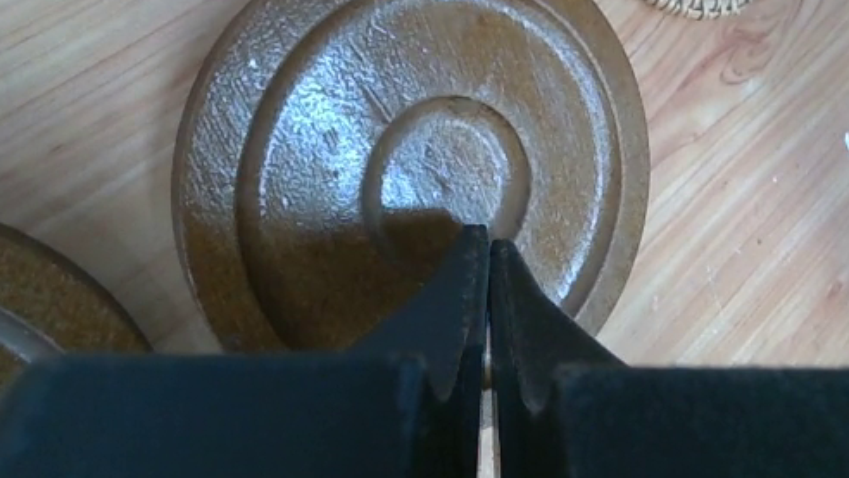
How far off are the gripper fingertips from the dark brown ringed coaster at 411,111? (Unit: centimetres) 3 cm
